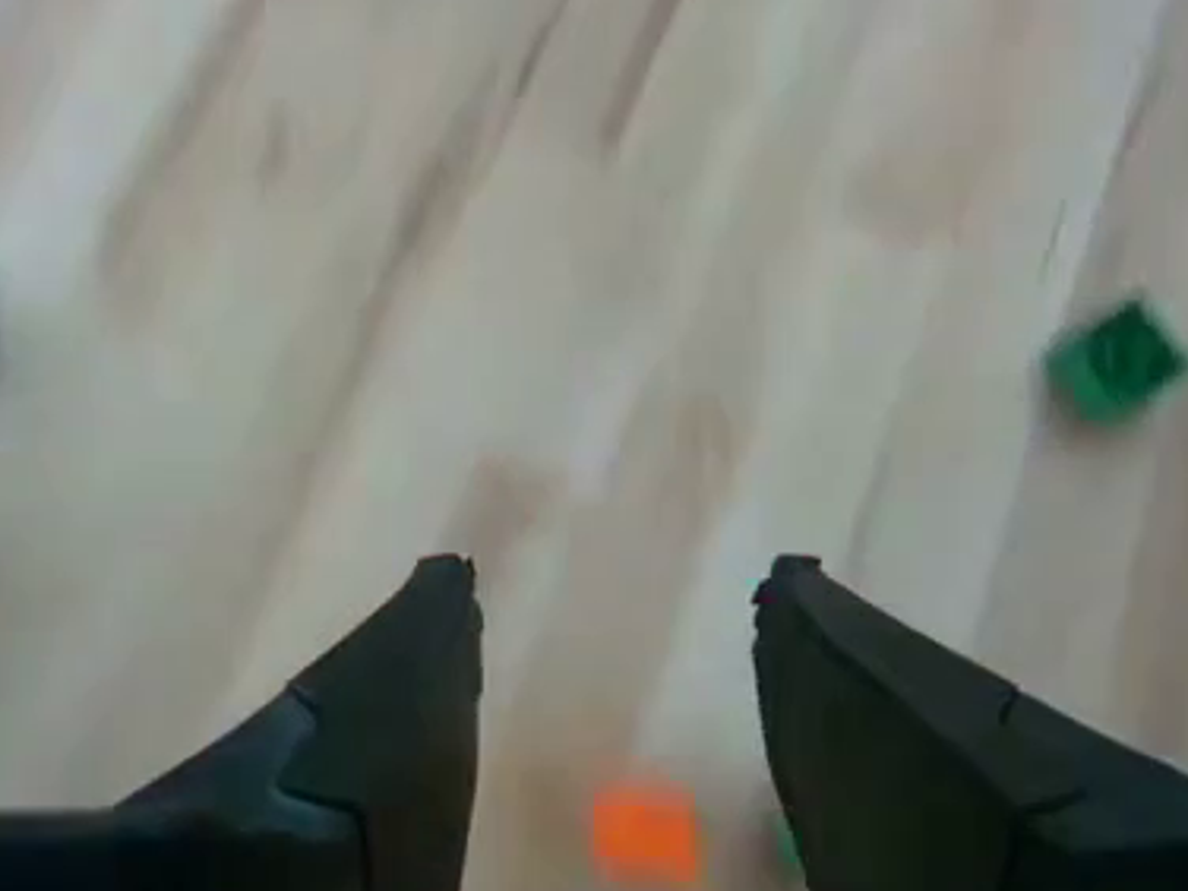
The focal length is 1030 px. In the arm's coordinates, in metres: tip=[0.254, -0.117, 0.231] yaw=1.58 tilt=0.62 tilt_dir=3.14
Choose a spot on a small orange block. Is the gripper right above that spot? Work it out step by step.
Small orange block: at (636, 832)
Where the gripper would land: (554, 677)
Error right in the picture ≈ 0.026 m
Error up in the picture ≈ -0.048 m
Picture right, in the arm's axes = (cos(yaw), sin(yaw)) = (cos(1.58), sin(1.58)) = (-0.009, 1.000)
Picture up, in the arm's axes = (-sin(yaw), cos(yaw)) = (-1.000, -0.009)
Move = error right × picture right + error up × picture up = 0.026 × (-0.009, 1.000) + (-0.048) × (-1.000, -0.009) = (0.048, 0.026) m
Goal = tip + move = (0.254, -0.117) + (0.048, 0.026) = (0.302, -0.091) m
Distance to move = √(0.048² + 0.026²) = 0.055 m
Lined up (within 0.02 m)? 0.055 ≥ 0.02, so no
